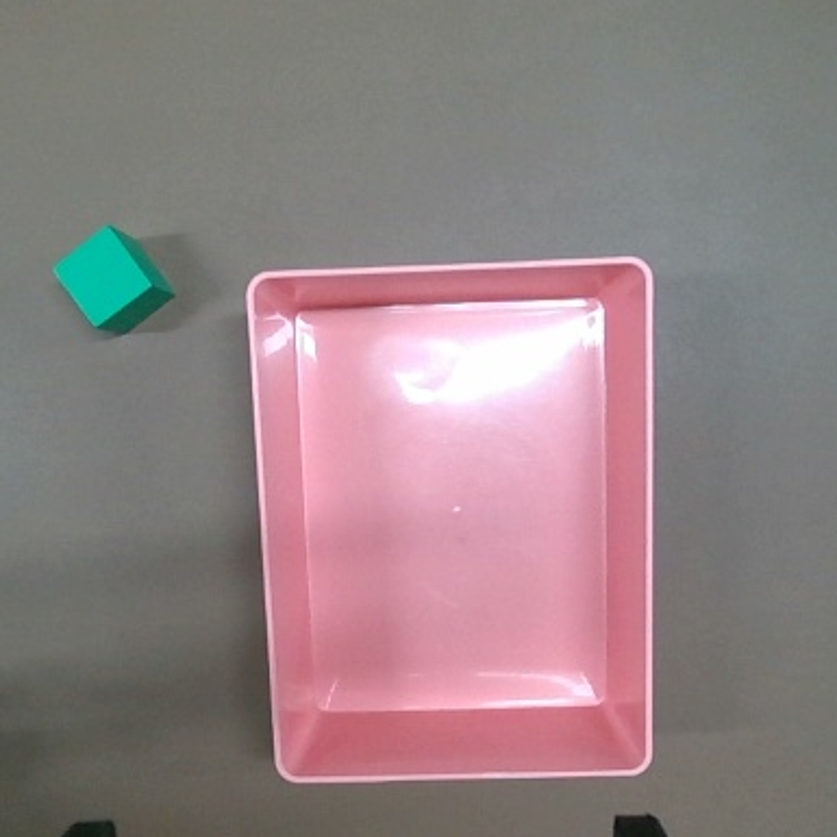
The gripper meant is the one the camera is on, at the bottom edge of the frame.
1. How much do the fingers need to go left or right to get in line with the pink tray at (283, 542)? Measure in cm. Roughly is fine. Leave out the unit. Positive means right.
-8
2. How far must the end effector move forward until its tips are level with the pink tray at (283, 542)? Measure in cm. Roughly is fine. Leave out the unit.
41
